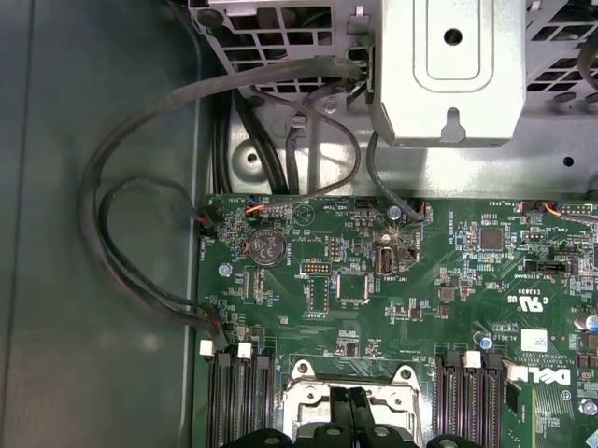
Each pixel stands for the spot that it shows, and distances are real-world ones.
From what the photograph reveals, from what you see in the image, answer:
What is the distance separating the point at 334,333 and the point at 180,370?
8.6cm

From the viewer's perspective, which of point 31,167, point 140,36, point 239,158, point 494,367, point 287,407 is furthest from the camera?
point 239,158

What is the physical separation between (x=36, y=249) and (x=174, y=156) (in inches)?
3.77

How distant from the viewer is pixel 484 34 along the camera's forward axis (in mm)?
126

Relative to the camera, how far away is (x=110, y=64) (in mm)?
134

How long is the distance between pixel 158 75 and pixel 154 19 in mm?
24

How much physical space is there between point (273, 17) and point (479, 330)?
0.183 meters

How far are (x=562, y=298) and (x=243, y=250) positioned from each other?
17.3cm

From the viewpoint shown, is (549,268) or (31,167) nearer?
(31,167)

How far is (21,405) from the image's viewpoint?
98 millimetres

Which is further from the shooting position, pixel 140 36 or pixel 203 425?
pixel 203 425

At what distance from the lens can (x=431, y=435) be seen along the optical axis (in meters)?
0.194

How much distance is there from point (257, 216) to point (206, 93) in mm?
93

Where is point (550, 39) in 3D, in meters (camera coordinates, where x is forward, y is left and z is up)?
(0.157, -0.107, 0.080)

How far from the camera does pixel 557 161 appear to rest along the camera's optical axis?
212 millimetres

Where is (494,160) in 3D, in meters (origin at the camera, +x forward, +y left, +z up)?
(0.215, -0.114, 0.040)

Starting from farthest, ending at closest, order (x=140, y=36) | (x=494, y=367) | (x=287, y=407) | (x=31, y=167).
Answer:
(x=287, y=407) > (x=494, y=367) > (x=140, y=36) > (x=31, y=167)

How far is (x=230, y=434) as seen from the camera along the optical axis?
204mm

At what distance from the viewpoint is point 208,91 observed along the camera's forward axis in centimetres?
13.0

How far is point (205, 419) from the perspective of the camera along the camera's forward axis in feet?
0.679

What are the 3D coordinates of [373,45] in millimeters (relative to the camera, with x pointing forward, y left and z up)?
(149, -30, 74)

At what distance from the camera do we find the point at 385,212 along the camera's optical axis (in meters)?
0.206

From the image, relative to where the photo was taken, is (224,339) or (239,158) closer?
(224,339)
